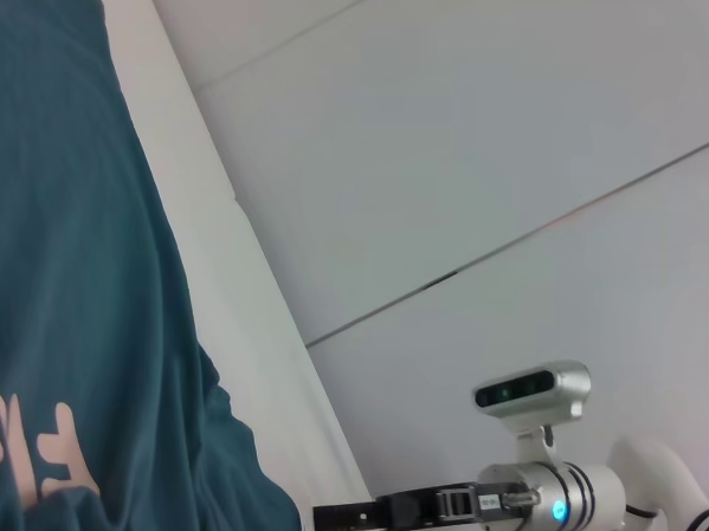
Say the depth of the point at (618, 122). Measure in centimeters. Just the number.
86.4

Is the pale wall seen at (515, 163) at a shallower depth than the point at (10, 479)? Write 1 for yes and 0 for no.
0

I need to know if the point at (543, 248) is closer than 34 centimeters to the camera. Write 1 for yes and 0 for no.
0

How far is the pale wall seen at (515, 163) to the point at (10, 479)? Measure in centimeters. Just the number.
74.2

